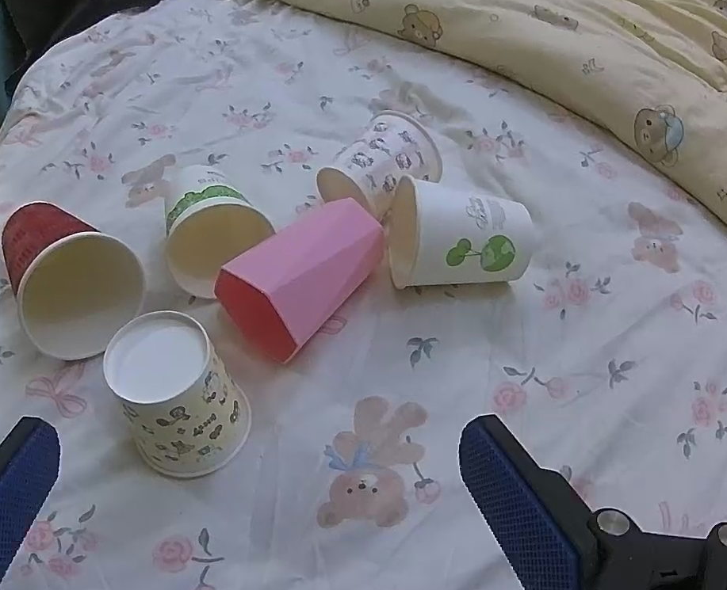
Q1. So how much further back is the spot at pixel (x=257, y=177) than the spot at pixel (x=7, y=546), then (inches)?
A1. About 12.9 inches

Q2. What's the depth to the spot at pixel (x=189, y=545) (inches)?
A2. About 8.5 inches

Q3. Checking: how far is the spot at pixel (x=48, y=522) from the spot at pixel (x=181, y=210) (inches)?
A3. About 8.2 inches

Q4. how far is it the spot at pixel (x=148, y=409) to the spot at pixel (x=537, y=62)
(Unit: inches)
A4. About 17.5 inches

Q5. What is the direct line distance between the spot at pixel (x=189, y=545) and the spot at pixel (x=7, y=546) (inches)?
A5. About 6.6 inches

